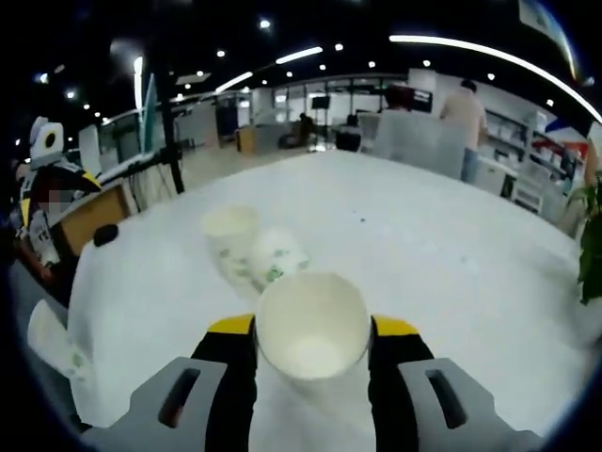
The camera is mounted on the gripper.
i need the depth for the spot at pixel (234, 86)
I need it in mm.
Approx. 4578 mm

Please report the distance between the lens and the upright white paper cup at (312, 325). I need it in mm.
Approx. 99 mm

How distant is the round white tabletop at (451, 254) from the upright white paper cup at (312, 325), in mm?
Approx. 300 mm

Now find how far the spot at pixel (311, 386) is from the spot at pixel (335, 115). I need it in mm.
Approx. 5991 mm

Which is nearer to us in this shot, the spot at pixel (227, 259) or the round white tabletop at (451, 254)?
The spot at pixel (227, 259)

